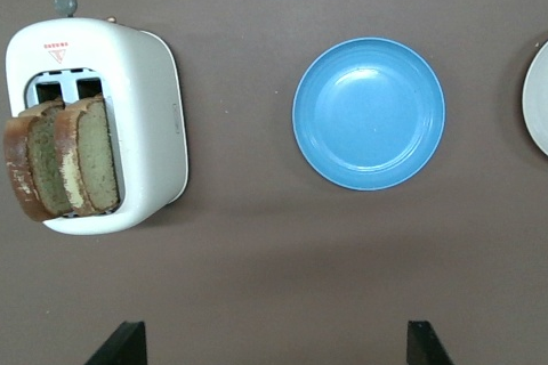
Prompt: how much further forward from the gripper tips to the bread slice located at x=32, y=164
Response: 228 mm

Prompt: left/right distance from the fingertips to the bread slice located at x=32, y=164
Response: left by 232 mm

